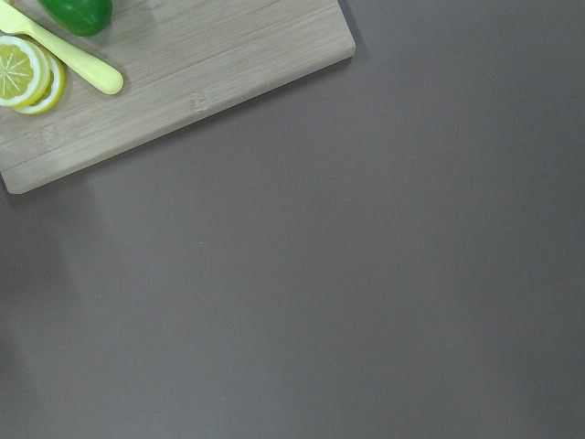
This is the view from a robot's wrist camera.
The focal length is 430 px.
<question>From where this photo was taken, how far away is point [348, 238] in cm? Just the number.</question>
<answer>38.3</answer>
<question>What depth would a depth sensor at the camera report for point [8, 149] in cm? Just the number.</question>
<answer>37.0</answer>
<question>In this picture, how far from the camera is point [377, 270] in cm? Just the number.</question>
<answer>38.2</answer>
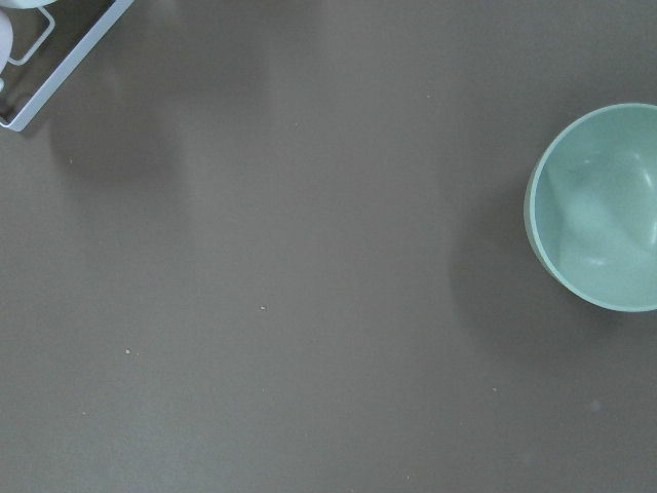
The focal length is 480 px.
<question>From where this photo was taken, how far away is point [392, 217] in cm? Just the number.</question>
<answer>36.7</answer>
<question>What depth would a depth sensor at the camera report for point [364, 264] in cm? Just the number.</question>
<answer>36.7</answer>
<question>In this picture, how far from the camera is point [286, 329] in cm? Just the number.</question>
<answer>36.9</answer>
